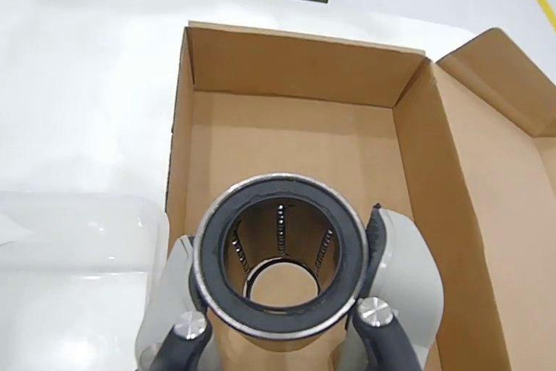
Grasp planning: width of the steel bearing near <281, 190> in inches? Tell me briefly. Best guess: 2.0 in.
